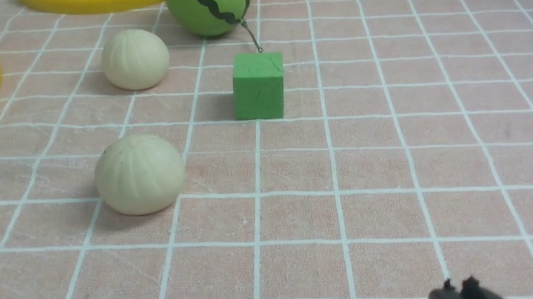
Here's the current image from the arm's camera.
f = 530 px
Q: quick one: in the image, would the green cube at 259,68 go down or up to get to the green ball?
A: Up.
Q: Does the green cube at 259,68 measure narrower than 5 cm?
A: Yes.
